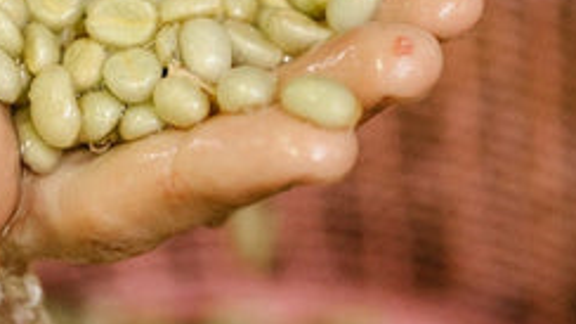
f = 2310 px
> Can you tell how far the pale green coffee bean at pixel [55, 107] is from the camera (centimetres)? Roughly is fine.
About 35 centimeters.
